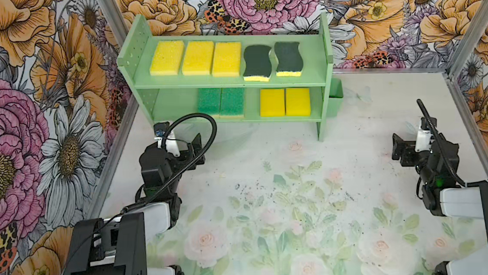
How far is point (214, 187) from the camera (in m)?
0.95
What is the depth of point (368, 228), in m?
0.87
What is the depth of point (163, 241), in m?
0.85
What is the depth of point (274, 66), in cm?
84.8
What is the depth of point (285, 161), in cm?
100.4
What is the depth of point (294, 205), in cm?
90.6
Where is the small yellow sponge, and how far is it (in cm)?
(272, 100), 96.0 cm
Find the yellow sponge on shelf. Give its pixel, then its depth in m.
(298, 100), 0.962 m
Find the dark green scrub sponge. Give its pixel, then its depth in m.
(290, 64), 0.846 m
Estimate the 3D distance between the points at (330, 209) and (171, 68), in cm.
56.9
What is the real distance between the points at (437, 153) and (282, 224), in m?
0.43
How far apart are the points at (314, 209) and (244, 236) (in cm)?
20.1
